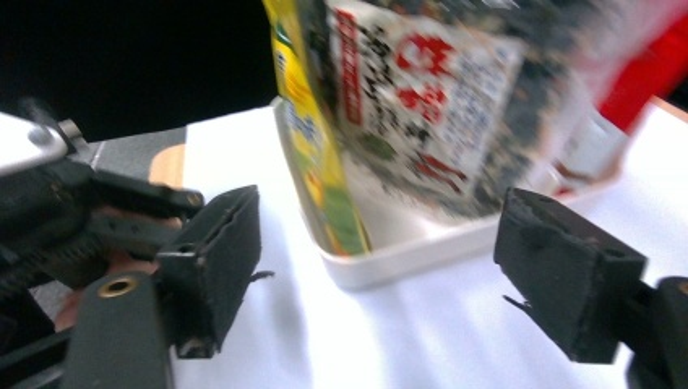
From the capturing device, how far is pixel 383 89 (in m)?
0.198

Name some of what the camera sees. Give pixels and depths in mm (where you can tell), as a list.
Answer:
- yellow pouch [320,162]
- tray [406,250]: 219 mm
- printed pouch [430,104]: 188 mm

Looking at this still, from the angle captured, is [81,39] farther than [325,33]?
Yes

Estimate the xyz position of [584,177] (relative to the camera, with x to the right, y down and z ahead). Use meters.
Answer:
(0.150, -0.010, 0.217)

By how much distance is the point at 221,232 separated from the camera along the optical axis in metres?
0.074

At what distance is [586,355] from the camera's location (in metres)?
0.073

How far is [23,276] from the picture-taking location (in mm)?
158

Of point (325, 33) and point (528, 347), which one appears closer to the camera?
point (325, 33)

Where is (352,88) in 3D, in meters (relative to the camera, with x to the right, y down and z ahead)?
(0.006, -0.064, 0.212)

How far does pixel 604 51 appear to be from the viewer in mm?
138

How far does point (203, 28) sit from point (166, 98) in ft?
0.938

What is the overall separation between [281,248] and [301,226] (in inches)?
1.04

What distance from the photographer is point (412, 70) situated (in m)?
0.178

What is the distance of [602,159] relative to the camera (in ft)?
0.658

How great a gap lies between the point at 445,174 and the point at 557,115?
74 millimetres

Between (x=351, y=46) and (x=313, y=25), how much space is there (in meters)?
0.026

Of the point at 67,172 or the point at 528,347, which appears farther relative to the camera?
the point at 528,347

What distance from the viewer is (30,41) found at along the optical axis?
0.981m
